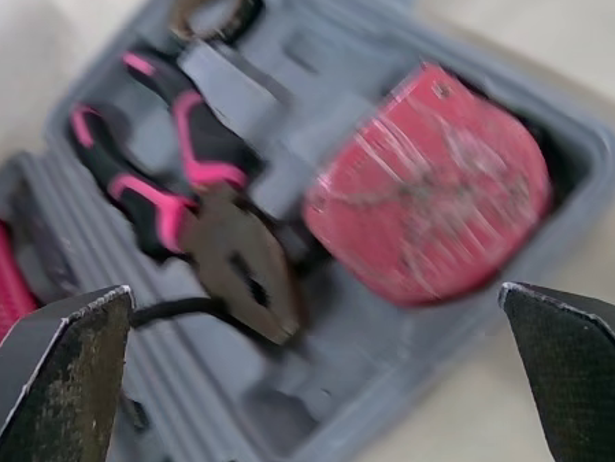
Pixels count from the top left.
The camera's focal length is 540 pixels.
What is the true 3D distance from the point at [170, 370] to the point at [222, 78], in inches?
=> 4.4 in
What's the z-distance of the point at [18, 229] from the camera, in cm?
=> 23.3 cm
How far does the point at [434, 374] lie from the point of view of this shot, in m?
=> 0.126 m
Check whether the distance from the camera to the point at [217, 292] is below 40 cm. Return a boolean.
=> True
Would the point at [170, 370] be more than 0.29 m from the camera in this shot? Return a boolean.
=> False
